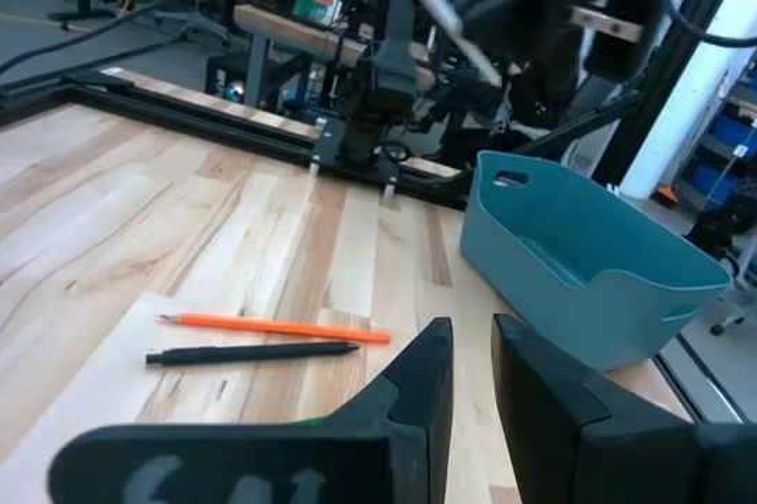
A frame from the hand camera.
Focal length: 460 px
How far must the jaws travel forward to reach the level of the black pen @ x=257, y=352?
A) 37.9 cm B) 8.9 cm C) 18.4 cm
C
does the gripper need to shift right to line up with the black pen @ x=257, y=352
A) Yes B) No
B
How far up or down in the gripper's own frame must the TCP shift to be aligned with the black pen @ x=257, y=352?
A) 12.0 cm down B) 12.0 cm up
A
